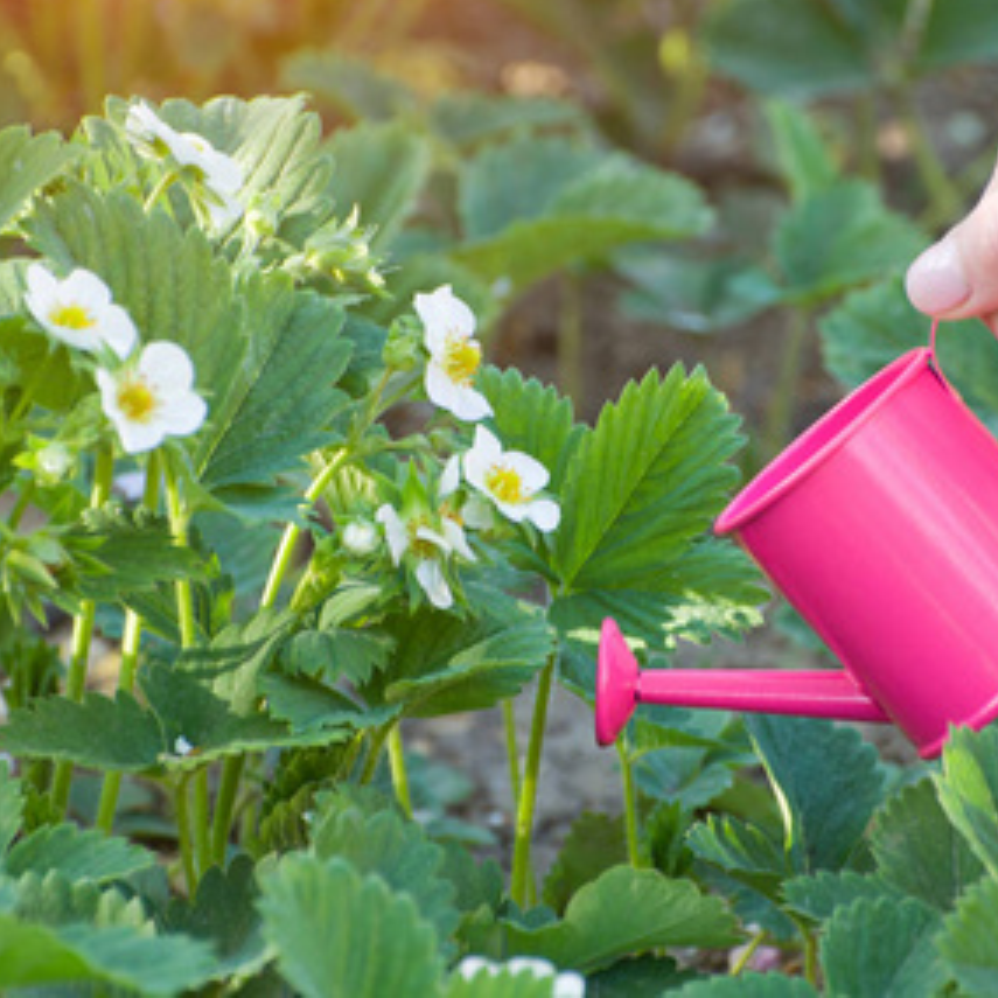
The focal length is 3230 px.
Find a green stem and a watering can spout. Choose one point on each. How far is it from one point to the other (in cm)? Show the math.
Green stem: at (530, 793), depth ≈ 83.1 cm
Watering can spout: at (716, 691), depth ≈ 78.3 cm
Difference across the image ≈ 5.5 cm
Depth difference = 83.1 - 78.3 = 4.8 cm
Straight-line distance = √(difference across the image² + depth difference²) = √(5.5² + 4.8²) = 7.3 cm
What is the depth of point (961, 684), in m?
0.786
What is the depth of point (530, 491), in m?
0.767
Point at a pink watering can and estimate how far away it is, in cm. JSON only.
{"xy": [898, 572], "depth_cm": 78.3}
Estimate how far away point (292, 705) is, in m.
0.755
